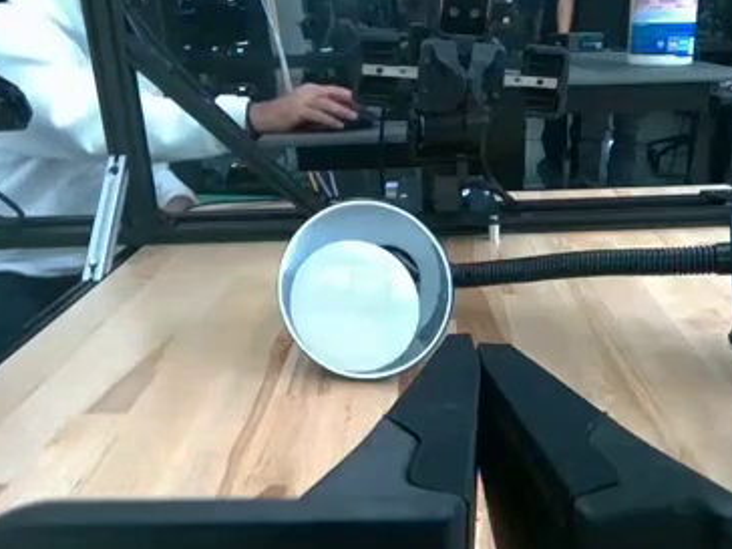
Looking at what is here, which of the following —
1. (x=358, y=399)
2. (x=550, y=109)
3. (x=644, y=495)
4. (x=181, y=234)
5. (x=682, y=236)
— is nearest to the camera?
(x=644, y=495)

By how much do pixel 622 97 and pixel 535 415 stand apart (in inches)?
40.60

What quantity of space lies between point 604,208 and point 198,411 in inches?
21.06

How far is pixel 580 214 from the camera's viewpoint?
0.743 meters

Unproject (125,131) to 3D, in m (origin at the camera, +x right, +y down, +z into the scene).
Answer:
(-0.263, -0.158, 0.733)

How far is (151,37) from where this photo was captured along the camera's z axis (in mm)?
716

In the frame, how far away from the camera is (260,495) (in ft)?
1.174

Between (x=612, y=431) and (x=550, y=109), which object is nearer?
(x=612, y=431)

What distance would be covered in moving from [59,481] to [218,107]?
454 millimetres

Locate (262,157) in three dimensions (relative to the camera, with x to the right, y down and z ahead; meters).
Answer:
(-0.114, -0.132, 0.738)

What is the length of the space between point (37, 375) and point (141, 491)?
0.180m

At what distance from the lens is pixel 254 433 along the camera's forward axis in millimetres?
414

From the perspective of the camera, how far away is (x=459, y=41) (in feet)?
1.790

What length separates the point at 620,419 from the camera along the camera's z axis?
1.305ft

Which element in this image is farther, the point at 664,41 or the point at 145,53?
the point at 664,41

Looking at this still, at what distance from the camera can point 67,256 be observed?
754 mm

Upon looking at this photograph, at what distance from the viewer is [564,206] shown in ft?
2.543

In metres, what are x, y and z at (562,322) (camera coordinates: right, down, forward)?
(0.159, 0.039, 0.519)

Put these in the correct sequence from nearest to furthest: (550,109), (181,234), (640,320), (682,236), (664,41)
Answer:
(640,320) → (550,109) → (682,236) → (181,234) → (664,41)

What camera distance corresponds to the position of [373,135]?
1047 mm

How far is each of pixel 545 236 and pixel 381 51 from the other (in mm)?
293

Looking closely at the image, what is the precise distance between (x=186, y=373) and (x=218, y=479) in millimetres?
131

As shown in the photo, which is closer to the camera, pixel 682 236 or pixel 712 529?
pixel 712 529
